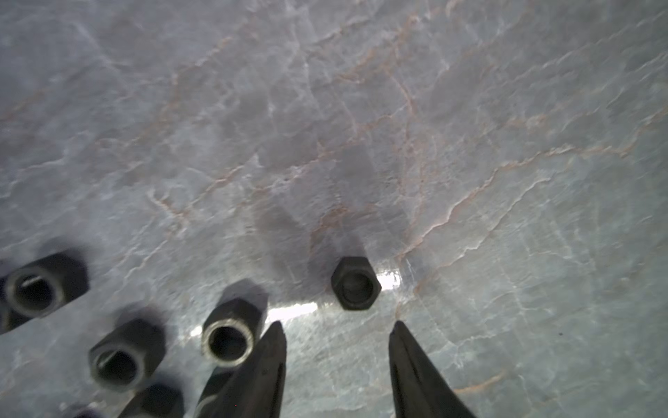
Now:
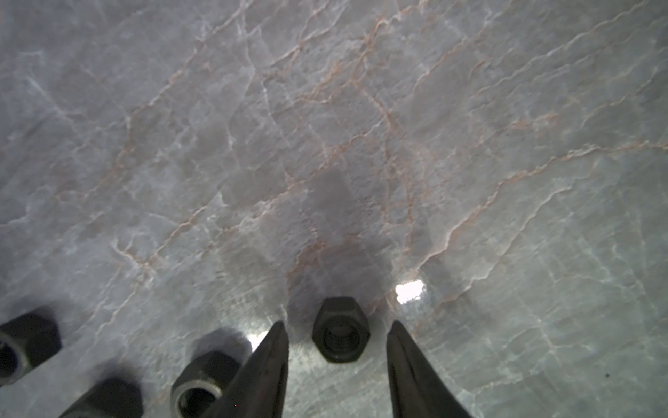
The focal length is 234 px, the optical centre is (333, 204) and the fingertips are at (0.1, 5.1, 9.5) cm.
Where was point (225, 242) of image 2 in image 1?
[257, 200]
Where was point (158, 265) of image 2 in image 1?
[192, 217]
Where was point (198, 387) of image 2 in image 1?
[228, 325]
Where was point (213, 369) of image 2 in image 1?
[241, 311]
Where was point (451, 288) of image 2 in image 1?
[448, 255]
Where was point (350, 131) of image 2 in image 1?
[378, 111]
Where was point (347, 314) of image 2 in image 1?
[364, 268]
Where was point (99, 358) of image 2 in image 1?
[126, 300]
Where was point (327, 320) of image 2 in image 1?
[347, 272]
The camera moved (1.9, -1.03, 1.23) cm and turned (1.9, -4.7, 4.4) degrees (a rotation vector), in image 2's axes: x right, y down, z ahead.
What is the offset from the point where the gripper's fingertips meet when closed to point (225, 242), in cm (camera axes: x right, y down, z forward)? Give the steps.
Match in image 1: (257, 200)
Lens distortion: small
With the camera's turn undone = (257, 200) rotated by (-1.9, 4.7, -4.4) degrees = (278, 213)
Shift in x = 278 − 225 = 53 px
Pixels from centre = 278 − 333 = -55 px
Depth = (focal length × move right − pixels from centre × move ahead) / shift = (234 × 1.9 − (-55) × 1.23) / 53 = (444.6 − (-67.65)) / 53 = 512.25 / 53 = 9.7 cm
Right of the camera = (x − centre x) × depth / focal length = (225 − 333) × 9.7 / 234 = -4.5 cm
Down from the camera = (y − centre y) × depth / focal length = (242 − 204) × 9.7 / 234 = 1.6 cm
From the fingertips = (right, down, depth) − fingertips = (-4.5, 1.6, 9.7) − (0.1, 5.1, 9.5) = (-4.6, -3.5, 0.2) cm
Between the fingers? no
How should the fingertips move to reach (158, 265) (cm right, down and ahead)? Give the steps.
Match in image 1: (192, 217)
Lens distortion: small
With the camera's turn undone = (192, 217) rotated by (-1.9, 4.7, -4.4) degrees = (218, 234)
Shift in x = 218 − 158 = 60 px
Pixels from centre = 218 − 333 = -115 px
Depth = (focal length × move right − pixels from centre × move ahead) / shift = (234 × 1.9 − (-115) × 1.23) / 60 = (444.6 − (-141.45)) / 60 = 586.05 / 60 = 9.8 cm
Right of the camera ≈ -7.4 cm
Down from the camera ≈ 2.4 cm
From the fingertips = (right, down, depth) − fingertips = (-7.4, 2.4, 9.8) − (0.1, 5.1, 9.5) = (-7.5, -2.7, 0.3) cm
Between the fingers? no
